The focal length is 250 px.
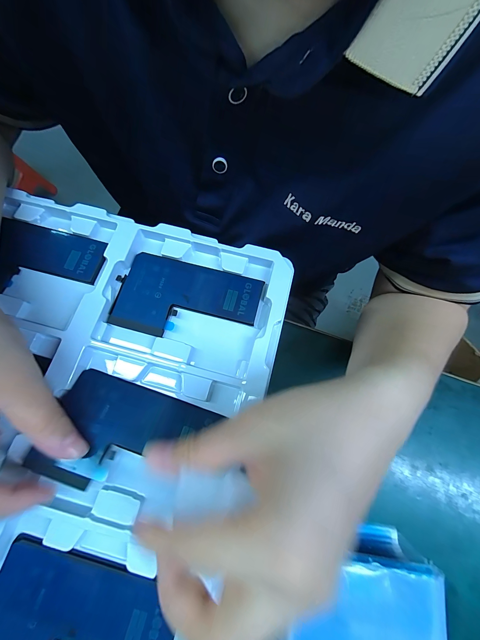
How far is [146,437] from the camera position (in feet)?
0.543

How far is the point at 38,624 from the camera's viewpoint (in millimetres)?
142

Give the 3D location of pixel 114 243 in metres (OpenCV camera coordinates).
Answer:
(-0.102, -0.063, 0.207)

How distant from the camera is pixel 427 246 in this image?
190mm

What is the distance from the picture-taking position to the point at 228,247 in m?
0.209

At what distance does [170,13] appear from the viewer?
0.134 m

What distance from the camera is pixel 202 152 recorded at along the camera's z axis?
0.192m

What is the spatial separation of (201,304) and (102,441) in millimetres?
114

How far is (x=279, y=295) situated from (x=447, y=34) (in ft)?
0.486

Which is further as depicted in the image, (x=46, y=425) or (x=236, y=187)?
(x=236, y=187)

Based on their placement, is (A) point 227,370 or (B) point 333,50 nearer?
(B) point 333,50

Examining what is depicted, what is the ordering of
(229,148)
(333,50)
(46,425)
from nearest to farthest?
(333,50) < (46,425) < (229,148)

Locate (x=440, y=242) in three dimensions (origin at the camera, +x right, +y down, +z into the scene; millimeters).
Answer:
(146, -57, 184)

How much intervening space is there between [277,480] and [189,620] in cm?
6.6

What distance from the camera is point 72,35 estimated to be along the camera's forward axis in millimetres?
158

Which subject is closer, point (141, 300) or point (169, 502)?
point (169, 502)

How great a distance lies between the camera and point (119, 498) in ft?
0.524

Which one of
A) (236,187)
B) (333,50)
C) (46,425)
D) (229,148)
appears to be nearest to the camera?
(333,50)

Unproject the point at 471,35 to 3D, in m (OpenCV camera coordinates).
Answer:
(0.098, -0.121, 0.107)

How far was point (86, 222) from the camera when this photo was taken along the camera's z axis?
0.217m

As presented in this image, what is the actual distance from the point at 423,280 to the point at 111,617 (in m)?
0.324

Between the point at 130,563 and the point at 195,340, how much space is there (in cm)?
14.1

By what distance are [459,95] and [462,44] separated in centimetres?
2.6
